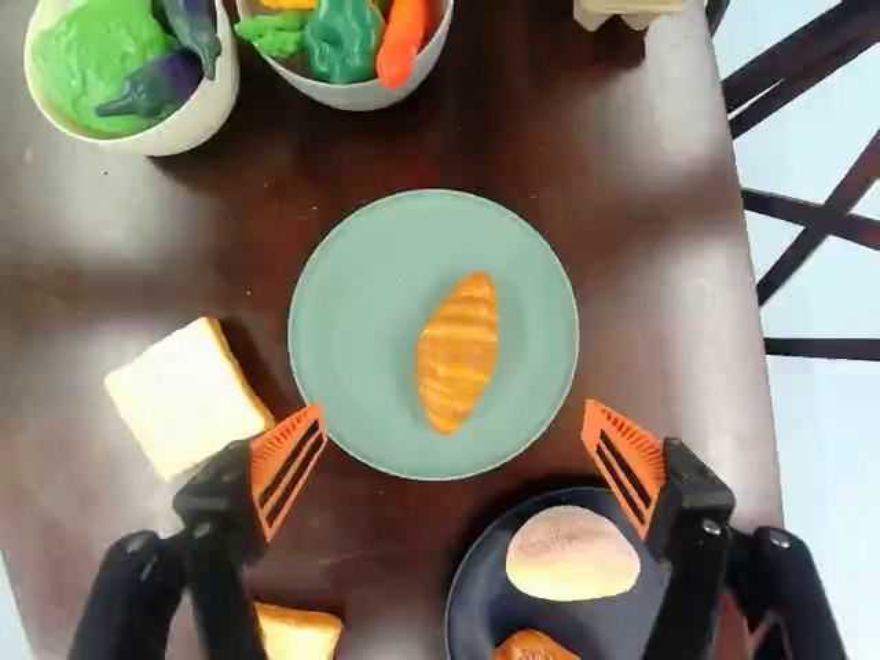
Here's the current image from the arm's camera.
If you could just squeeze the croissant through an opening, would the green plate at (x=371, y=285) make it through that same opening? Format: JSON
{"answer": "no"}
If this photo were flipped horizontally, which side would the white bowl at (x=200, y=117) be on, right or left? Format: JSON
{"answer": "right"}
